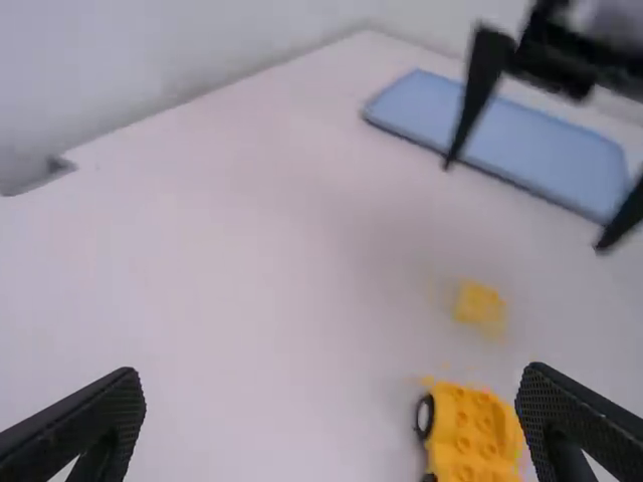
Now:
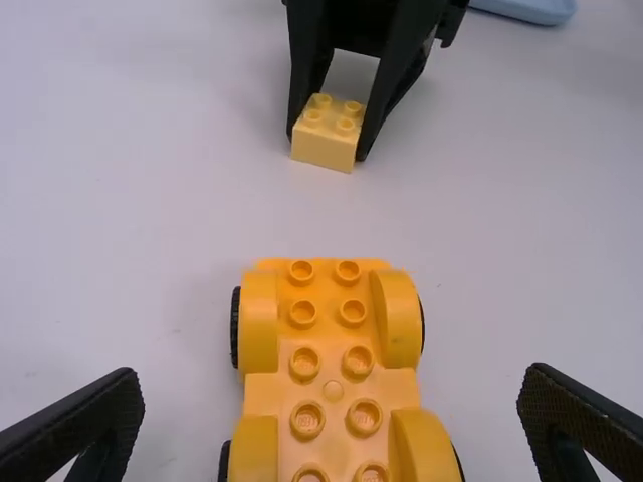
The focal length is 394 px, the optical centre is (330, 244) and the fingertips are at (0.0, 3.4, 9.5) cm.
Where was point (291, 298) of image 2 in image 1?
[456, 408]
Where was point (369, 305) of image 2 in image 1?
[493, 422]
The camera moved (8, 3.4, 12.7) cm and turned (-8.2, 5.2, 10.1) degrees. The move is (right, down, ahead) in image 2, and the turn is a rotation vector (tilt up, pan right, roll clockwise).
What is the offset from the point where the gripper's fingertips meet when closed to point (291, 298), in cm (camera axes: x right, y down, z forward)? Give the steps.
Match in image 1: (456, 408)
Lens distortion: small
Corrected for the turn = (456, 408) rotated by (8.2, -5.2, -10.1) degrees = (433, 323)
Disparity in x = 433 - 291 = 142 px
Pixels from centre = 433 - 330 = 103 px
Depth = (focal length * move right - pixels from centre * move ahead) / disparity = (394 * 8 - 103 * 12.7) / 142 = (3152 - 1308.1) / 142 = 1843.9 / 142 = 13.0 cm
Right of the camera = (x - centre x) * depth / focal length = (291 - 330) * 13.0 / 394 = -1.3 cm
Down from the camera = (y - centre y) * depth / focal length = (298 - 244) * 13.0 / 394 = 1.8 cm
From the fingertips = (right, down, depth) - fingertips = (-1.3, 1.8, 13.0) - (0.0, 3.4, 9.5) = (-1.3, -1.6, 3.5) cm
Between the fingers? no
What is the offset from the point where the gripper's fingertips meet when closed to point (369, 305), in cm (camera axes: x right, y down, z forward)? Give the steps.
Match in image 1: (493, 422)
Lens distortion: small
Corrected for the turn = (493, 422) rotated by (8.2, -5.2, -10.1) degrees = (468, 328)
Disparity in x = 468 - 369 = 99 px
Pixels from centre = 468 - 330 = 138 px
Depth = (focal length * move right - pixels from centre * move ahead) / disparity = (394 * 8 - 138 * 12.7) / 99 = (3152 - 1752.6) / 99 = 1399.4 / 99 = 14.1 cm
Right of the camera = (x - centre x) * depth / focal length = (369 - 330) * 14.1 / 394 = 1.4 cm
Down from the camera = (y - centre y) * depth / focal length = (305 - 244) * 14.1 / 394 = 2.2 cm
From the fingertips = (right, down, depth) - fingertips = (1.4, 2.2, 14.1) - (0.0, 3.4, 9.5) = (1.4, -1.2, 4.6) cm
Between the fingers? no
